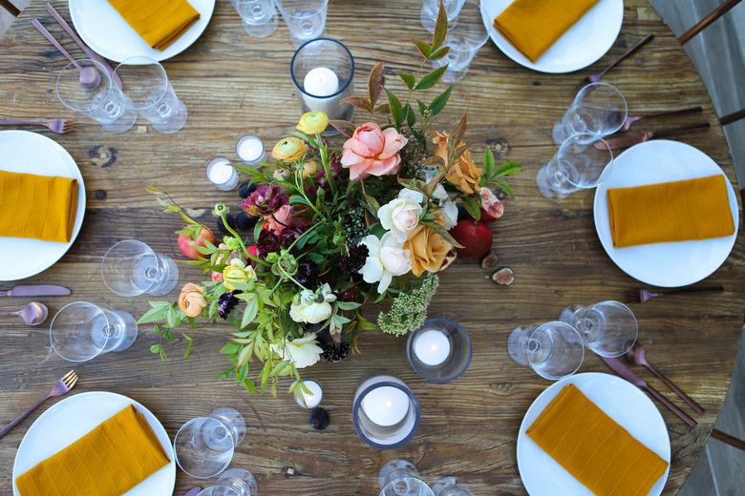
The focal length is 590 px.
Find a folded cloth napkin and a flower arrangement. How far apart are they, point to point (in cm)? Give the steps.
Folded cloth napkin: pixel (99, 460), depth ≈ 101.3 cm
Flower arrangement: pixel (337, 235), depth ≈ 80.0 cm
Offset in the image plane ≈ 57.0 cm
Depth offset = 101.3 - 80.0 = 21.3 cm
Distance = √(offset in the image plane² + depth offset²) = √(57.0² + 21.3²) = 60.8 cm
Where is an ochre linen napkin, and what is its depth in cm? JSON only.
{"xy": [670, 212], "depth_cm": 110.1}
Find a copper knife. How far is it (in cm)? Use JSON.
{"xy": [646, 387], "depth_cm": 106.8}
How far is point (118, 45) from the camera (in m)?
1.12
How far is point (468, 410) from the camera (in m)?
1.06
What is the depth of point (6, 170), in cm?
108.9
